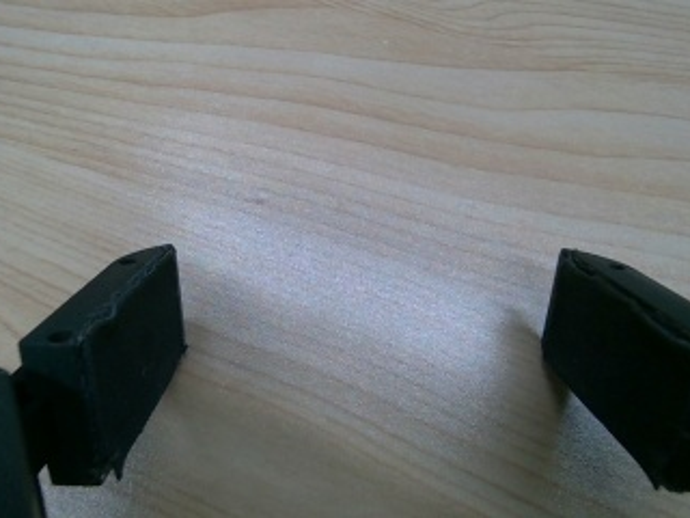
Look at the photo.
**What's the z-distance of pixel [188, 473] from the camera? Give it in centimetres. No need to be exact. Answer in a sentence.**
The distance from the camera to pixel [188, 473] is 9 cm.

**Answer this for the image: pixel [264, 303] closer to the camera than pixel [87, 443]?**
no

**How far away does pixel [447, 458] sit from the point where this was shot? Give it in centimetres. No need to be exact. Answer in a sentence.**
The estimated depth of pixel [447, 458] from the camera is 9 cm.

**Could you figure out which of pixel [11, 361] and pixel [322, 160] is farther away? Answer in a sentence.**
Checking pixel [11, 361] against pixel [322, 160], the farther from the camera turns out to be pixel [322, 160].

